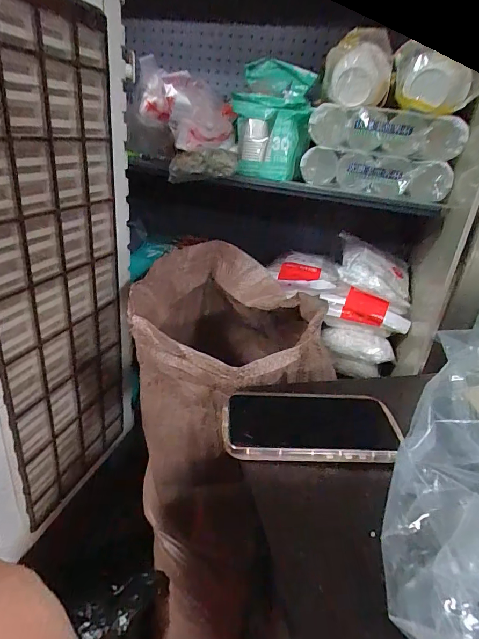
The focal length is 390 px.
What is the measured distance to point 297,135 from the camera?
74.3 cm

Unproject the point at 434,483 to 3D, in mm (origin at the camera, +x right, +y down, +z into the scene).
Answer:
(142, 119, 282)

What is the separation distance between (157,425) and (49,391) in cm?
20.1

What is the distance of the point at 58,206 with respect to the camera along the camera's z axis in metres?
0.541

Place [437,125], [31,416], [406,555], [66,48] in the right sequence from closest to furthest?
[406,555], [66,48], [31,416], [437,125]

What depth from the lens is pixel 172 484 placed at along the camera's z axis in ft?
1.801

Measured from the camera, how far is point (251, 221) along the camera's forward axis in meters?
1.027

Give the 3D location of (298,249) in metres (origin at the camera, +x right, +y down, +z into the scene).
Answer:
(0.166, -0.198, 1.094)

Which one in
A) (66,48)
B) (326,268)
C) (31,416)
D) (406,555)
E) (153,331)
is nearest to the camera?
(406,555)

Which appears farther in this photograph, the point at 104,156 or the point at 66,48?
the point at 104,156

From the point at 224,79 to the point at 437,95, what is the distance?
1.670 feet

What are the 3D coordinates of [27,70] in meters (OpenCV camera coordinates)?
(-0.244, -0.287, 0.446)

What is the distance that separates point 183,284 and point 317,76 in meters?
0.514

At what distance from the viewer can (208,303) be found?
801 millimetres

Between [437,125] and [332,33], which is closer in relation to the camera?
[437,125]

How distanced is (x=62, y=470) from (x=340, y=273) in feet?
2.207

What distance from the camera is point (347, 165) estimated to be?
755mm

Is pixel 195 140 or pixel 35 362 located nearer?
pixel 35 362

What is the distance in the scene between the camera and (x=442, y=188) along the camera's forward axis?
28.92 inches

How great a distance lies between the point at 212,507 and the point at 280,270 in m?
0.520

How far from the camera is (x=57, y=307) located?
58.5 cm

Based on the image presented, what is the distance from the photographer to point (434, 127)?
27.60 inches

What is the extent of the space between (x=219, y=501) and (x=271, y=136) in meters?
0.647
